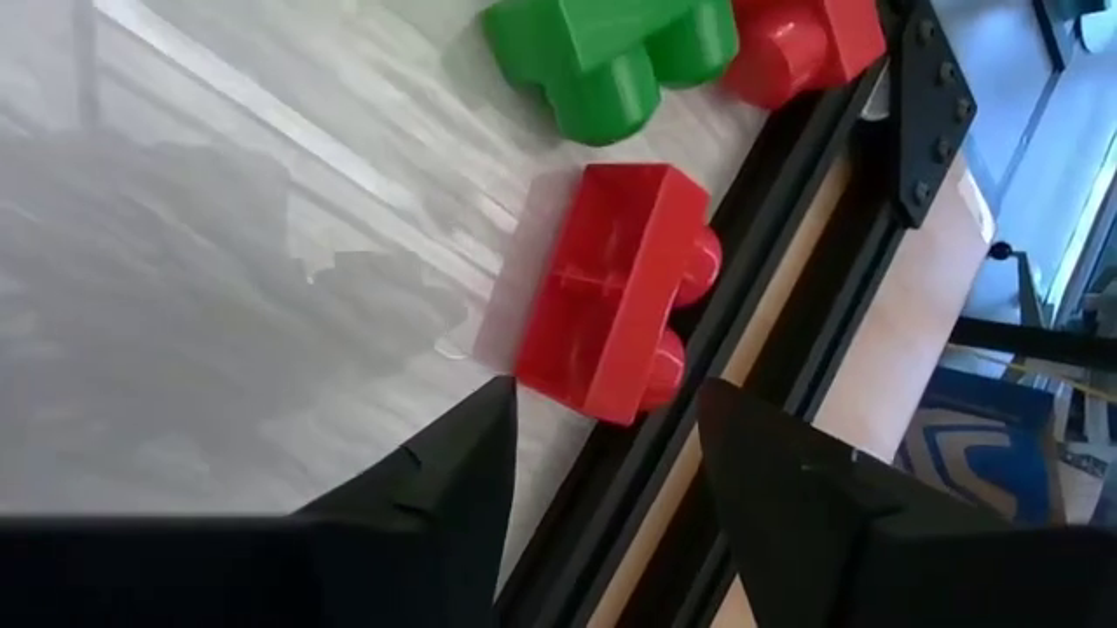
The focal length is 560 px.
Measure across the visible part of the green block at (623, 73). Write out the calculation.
Actual size: about 5.7 cm
Endpoints: (503, 73), (718, 73)
Size in pixels = 718 - 503 = 215 px
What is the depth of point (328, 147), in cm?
13.2
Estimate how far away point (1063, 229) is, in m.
2.370
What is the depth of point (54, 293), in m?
0.111
